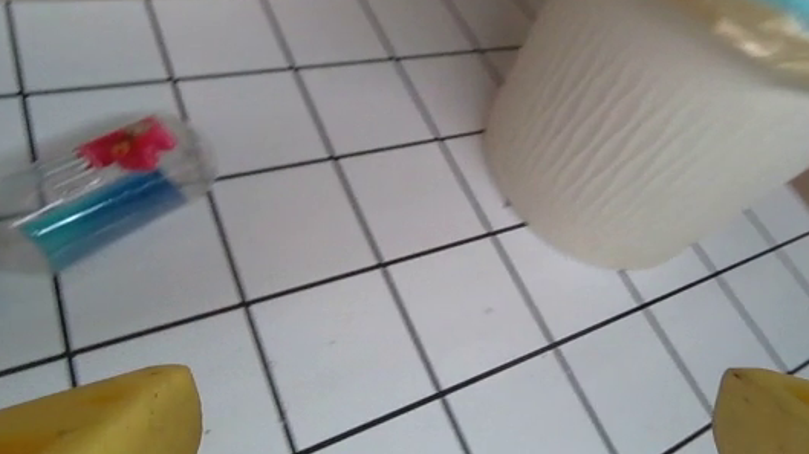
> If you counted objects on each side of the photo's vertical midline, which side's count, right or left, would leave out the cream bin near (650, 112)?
left
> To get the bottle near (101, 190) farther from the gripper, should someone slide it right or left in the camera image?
left
